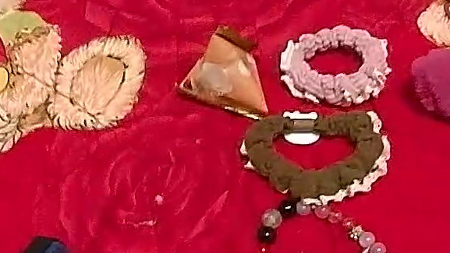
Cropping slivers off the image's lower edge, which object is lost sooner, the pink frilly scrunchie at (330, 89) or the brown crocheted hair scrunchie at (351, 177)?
the brown crocheted hair scrunchie
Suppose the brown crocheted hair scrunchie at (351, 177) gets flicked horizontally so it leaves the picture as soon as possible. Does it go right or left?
right
